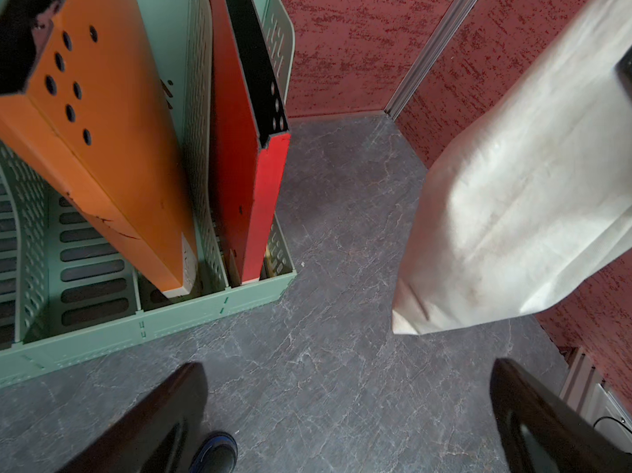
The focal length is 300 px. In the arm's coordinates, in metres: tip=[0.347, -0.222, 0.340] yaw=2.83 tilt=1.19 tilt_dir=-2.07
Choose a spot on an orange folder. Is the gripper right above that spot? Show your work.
Orange folder: at (60, 88)
Going straight down, the gripper lands at: (217, 436)
Gap right in the image ≈ -0.132 m
Gap up in the image ≈ 0.103 m
Image right, in the arm's axes = (cos(yaw), sin(yaw)) = (cos(2.83), sin(2.83)) = (-0.952, 0.307)
Image up, in the arm's axes = (-sin(yaw), cos(yaw)) = (-0.307, -0.952)
Move = gap right × image right + gap up × image up = -0.132 × (-0.952, 0.307) + 0.103 × (-0.307, -0.952) = (0.094, -0.139) m
Goal = tip + move = (0.347, -0.222) + (0.094, -0.139) = (0.441, -0.361) m
Distance to move = √(0.094² + (-0.139)²) = 0.168 m
Lined up (within 0.02 m)? 0.168 ≥ 0.02, so no
